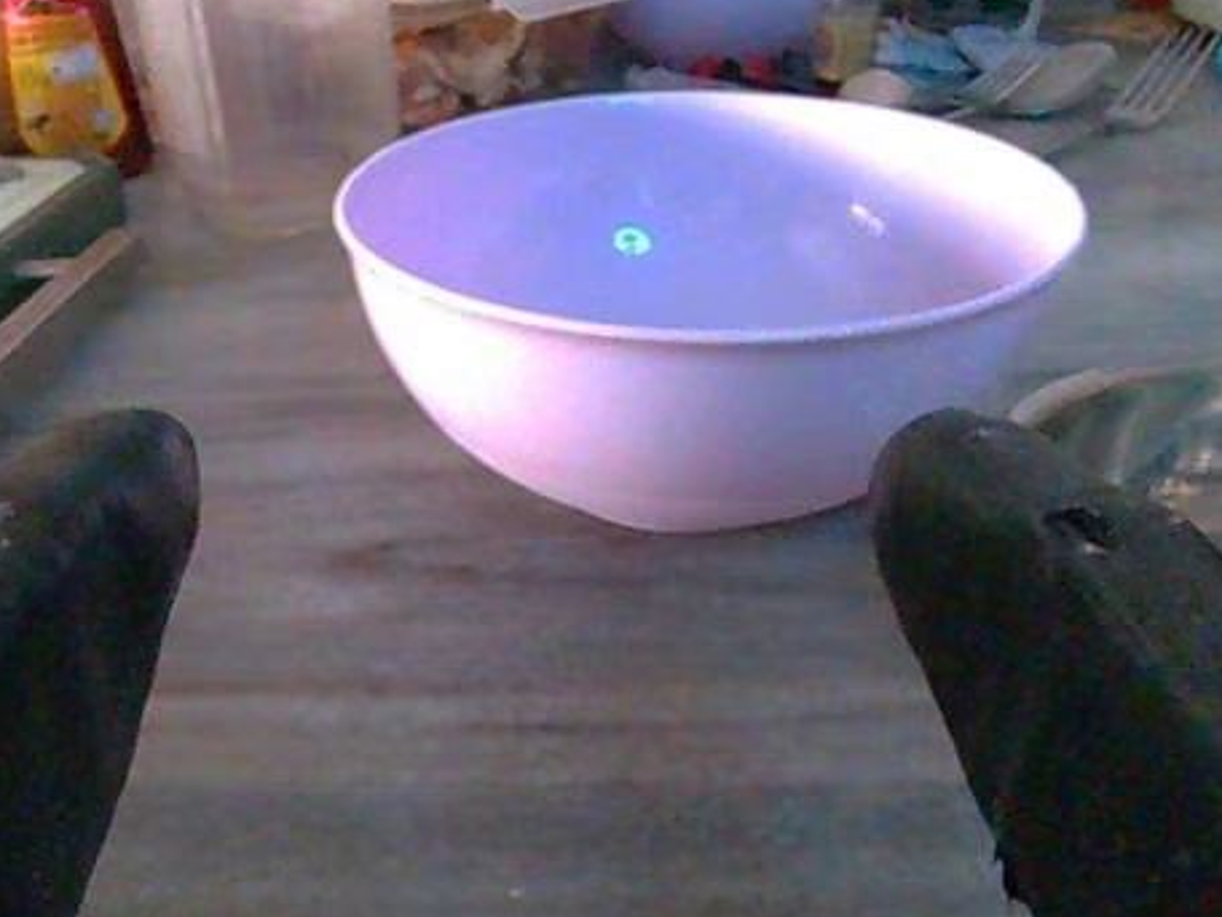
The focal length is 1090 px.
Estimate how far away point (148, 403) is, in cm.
27.2
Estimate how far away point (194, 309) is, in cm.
32.1
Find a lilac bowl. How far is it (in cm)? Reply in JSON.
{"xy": [703, 304], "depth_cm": 25.8}
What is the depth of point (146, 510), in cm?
8.7
